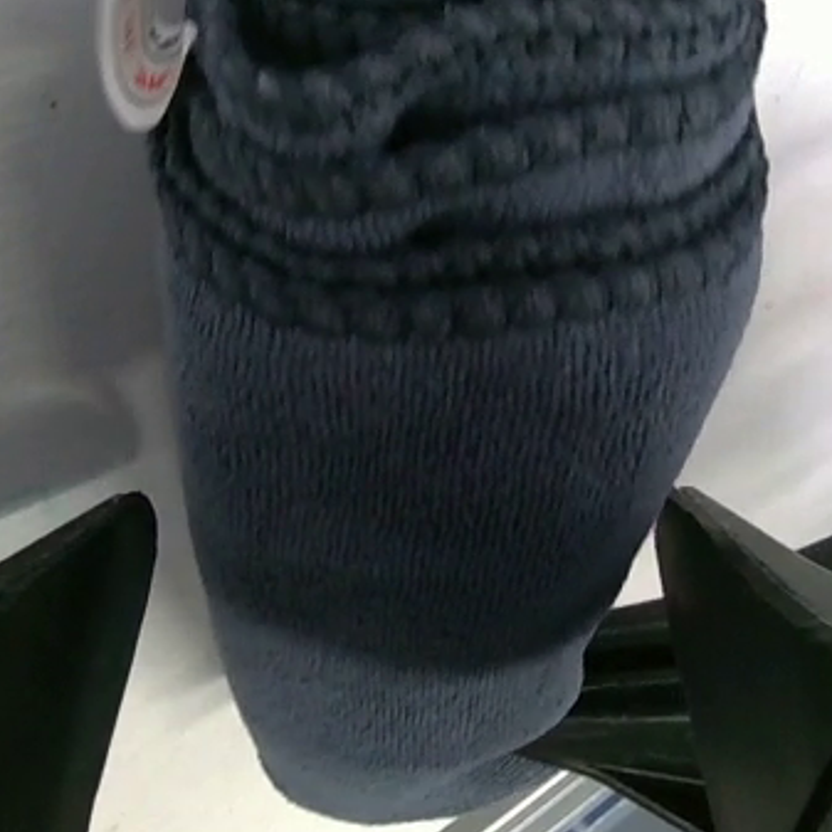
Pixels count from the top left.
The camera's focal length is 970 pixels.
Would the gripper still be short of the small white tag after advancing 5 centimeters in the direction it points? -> no
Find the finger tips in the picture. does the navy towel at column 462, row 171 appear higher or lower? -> higher
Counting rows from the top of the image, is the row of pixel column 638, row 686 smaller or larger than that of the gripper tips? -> larger
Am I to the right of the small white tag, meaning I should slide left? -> yes
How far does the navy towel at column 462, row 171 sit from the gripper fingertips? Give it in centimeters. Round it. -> approx 7 centimeters
